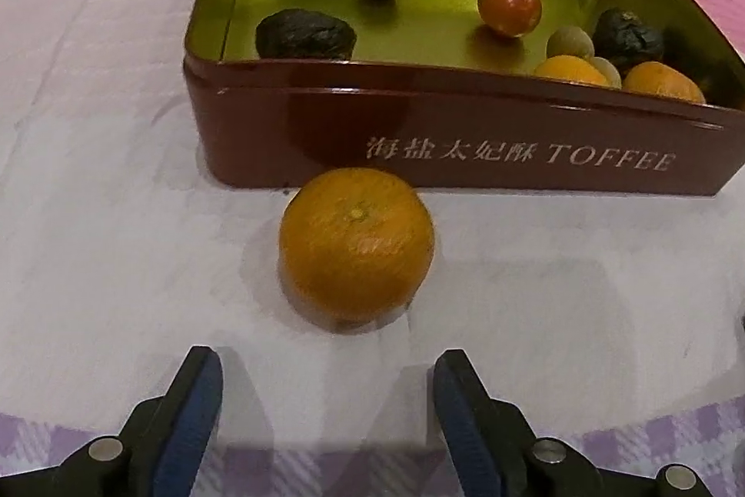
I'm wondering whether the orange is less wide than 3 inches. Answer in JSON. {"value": true}
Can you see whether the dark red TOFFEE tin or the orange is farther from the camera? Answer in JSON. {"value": "dark red TOFFEE tin"}
